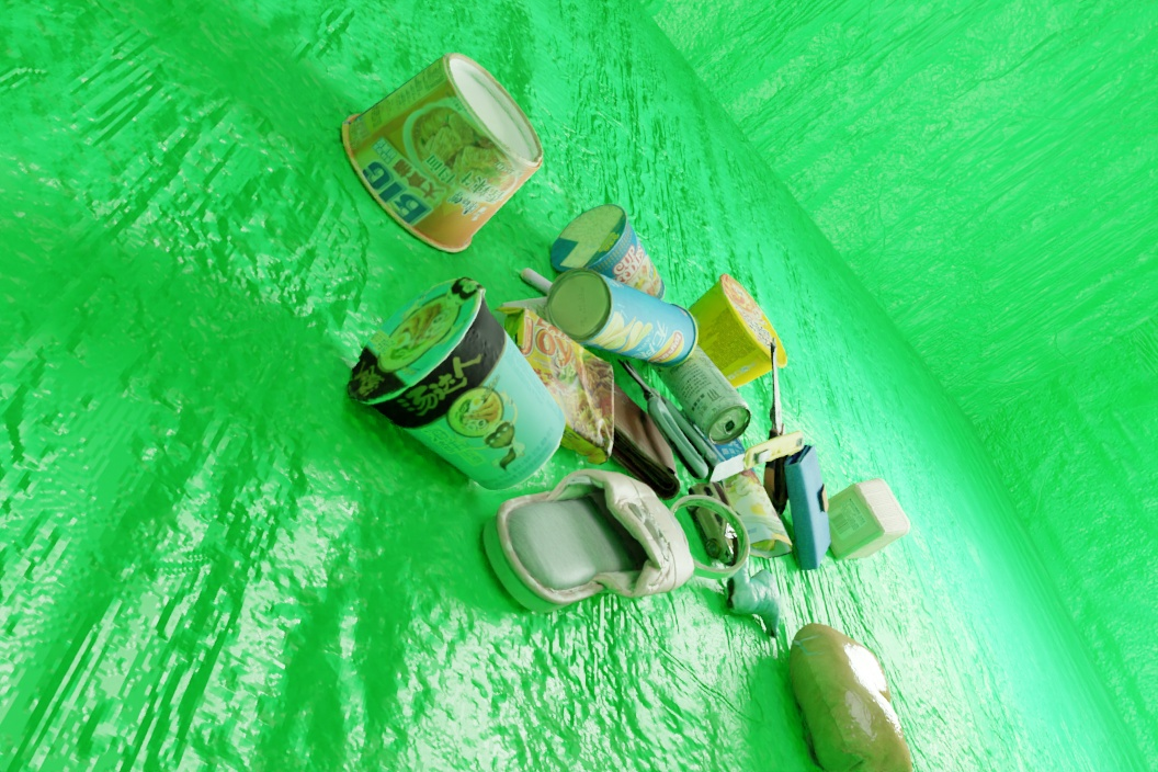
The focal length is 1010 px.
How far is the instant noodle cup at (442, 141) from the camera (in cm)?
88.3
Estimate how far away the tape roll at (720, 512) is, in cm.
93.9
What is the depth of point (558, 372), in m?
0.831
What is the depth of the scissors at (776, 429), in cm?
118.6
